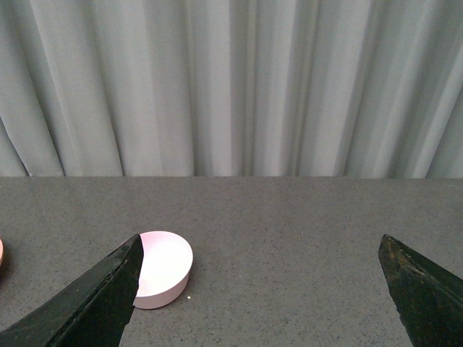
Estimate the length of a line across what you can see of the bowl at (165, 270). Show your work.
True size ≈ 11.7 cm
Opposite edges: (160, 307), (168, 231)
Size in the image = √((168 − 160)² + (307 − 231)²) = 76 px
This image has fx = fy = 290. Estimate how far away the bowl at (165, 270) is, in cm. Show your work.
Distance from the camera = focal length × true size ÷ size in the image = 290 × 11.7 ÷ 76 = 44.6 cm
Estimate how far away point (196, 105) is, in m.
0.660
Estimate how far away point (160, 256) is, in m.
0.471
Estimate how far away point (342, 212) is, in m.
0.589
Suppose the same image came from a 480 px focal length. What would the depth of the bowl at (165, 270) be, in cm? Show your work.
Distance from the camera = focal length × true size ÷ size in the image = 480 × 11.7 ÷ 76 = 73.9 cm
